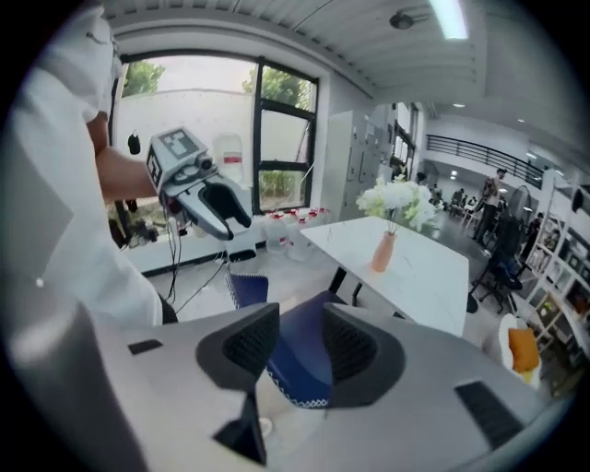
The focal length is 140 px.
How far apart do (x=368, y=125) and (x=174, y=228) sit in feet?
8.887

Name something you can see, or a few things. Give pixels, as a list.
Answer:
- backrest (304, 364)

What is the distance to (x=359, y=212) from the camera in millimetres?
2120

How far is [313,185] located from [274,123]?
3.659ft

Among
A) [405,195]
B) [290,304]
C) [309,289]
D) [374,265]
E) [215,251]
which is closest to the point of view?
[405,195]

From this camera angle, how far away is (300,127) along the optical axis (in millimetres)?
1795

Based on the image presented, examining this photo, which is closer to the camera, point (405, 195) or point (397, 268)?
point (405, 195)

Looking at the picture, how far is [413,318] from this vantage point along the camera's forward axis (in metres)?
0.258

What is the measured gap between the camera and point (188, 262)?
1.317 m

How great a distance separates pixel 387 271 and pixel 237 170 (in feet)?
4.265

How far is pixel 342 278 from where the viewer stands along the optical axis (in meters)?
0.727

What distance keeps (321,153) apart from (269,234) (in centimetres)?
141.8

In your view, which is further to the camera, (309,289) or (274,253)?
(274,253)

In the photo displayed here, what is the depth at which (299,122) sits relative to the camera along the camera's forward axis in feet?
5.708

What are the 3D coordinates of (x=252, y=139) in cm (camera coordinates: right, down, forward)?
(-59.4, -116.8, 146.7)

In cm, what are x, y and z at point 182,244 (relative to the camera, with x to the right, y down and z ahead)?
(-126.1, 11.3, 123.0)

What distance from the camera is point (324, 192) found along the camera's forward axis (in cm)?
201.3

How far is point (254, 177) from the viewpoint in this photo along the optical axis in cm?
167.9
